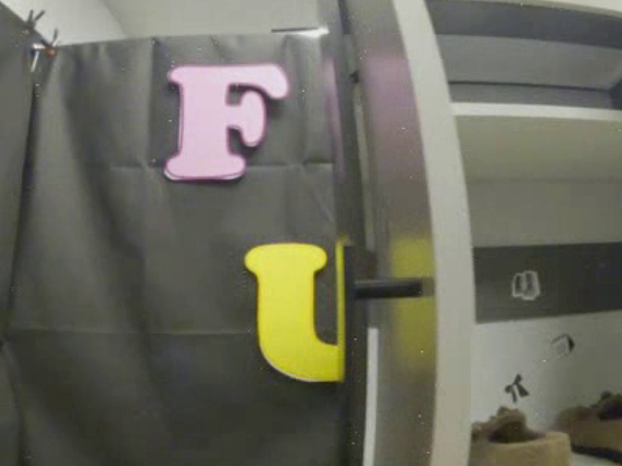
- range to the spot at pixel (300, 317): 1134 millimeters
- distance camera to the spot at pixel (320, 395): 1096 millimeters
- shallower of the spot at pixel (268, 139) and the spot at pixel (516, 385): The spot at pixel (516, 385)
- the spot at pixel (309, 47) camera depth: 1296 millimeters
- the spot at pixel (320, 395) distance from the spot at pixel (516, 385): 517 millimeters
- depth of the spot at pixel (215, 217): 1157 millimeters
